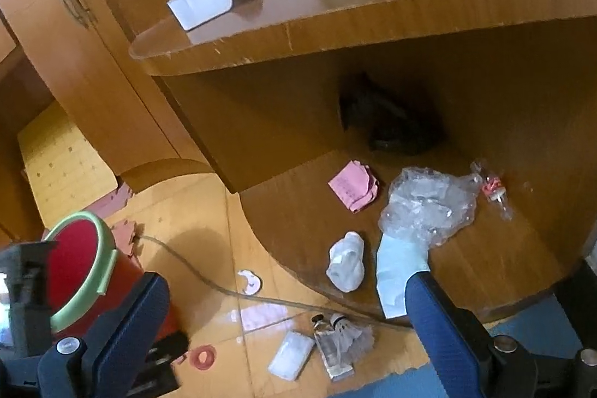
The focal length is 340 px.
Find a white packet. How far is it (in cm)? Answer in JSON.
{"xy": [291, 355], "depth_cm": 47.8}
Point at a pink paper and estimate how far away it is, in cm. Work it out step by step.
Location: (354, 186)
Endpoints: (340, 201), (372, 171)
Apparent size = sqrt((372 - 340)^2 + (201 - 171)^2) = 44 px
Real size ≈ 6.5 cm
Distance = focal length * real size / apparent size = 340 * 6.5 / 44 = 50.2 cm
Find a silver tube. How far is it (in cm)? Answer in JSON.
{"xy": [332, 350], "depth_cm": 46.4}
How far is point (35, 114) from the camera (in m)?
1.118
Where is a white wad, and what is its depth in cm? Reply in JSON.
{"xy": [347, 261], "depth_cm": 39.5}
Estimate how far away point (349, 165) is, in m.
0.522
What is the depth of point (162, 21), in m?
0.404
